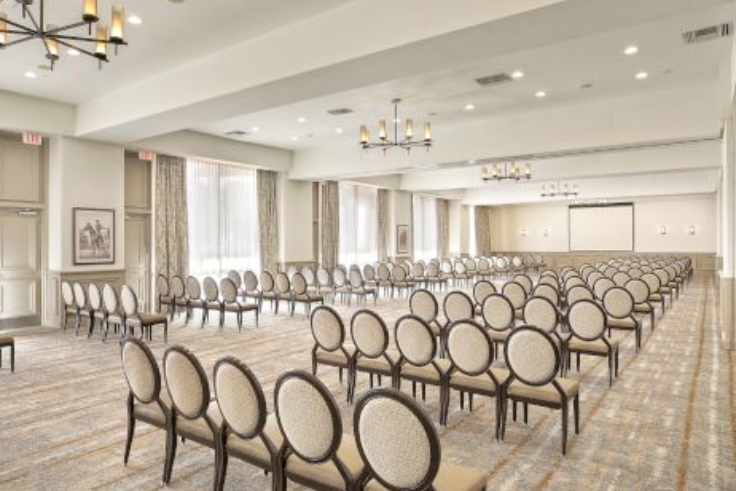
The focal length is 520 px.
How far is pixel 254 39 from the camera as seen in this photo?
231 inches

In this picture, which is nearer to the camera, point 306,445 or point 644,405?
point 306,445

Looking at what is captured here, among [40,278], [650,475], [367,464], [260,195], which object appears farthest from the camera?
[260,195]

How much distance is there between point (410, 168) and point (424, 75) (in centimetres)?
475

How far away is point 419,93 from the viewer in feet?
27.2

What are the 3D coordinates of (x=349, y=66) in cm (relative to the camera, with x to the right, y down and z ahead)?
(-19, -182, 528)

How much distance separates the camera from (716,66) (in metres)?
7.48

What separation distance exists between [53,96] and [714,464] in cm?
926

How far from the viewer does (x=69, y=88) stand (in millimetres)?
7534

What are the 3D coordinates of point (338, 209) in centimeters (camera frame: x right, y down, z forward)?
(-89, -106, 1530)

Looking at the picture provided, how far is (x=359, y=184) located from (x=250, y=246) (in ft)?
16.1

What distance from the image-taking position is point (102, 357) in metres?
6.44

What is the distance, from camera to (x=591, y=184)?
20354 mm

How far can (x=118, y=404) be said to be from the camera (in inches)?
181

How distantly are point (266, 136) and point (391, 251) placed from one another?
7.55 metres

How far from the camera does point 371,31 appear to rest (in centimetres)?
491

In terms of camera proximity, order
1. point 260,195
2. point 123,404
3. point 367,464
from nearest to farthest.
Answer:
point 367,464 → point 123,404 → point 260,195

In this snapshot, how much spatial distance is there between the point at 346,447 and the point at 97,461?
1938mm

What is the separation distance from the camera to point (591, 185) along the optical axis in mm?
20516

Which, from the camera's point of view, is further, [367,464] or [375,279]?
[375,279]

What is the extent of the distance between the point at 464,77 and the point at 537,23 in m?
3.32

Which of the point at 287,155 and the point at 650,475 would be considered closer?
the point at 650,475

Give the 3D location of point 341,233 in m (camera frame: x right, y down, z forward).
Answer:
(-0.83, -0.37, 15.87)
